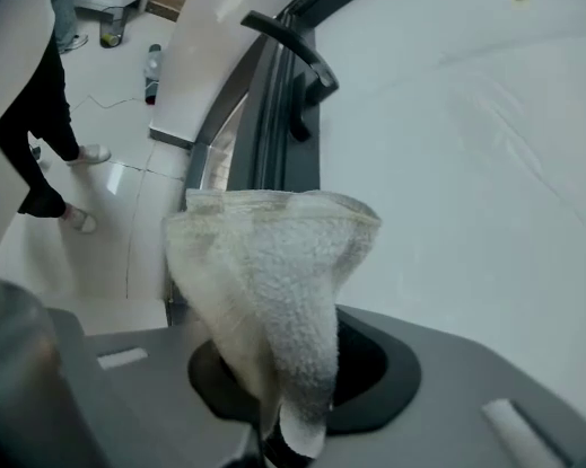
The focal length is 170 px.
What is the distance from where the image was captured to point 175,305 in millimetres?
649

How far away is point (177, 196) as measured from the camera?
2.552 feet

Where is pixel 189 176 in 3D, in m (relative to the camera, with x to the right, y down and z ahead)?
(-0.507, -0.270, 0.746)

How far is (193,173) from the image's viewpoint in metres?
0.756

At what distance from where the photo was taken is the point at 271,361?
0.203ft

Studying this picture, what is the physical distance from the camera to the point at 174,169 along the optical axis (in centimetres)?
77.3

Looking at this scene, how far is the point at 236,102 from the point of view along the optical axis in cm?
54.5

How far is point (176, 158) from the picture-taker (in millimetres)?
777

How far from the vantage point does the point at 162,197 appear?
2.426 ft

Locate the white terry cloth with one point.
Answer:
(277,276)
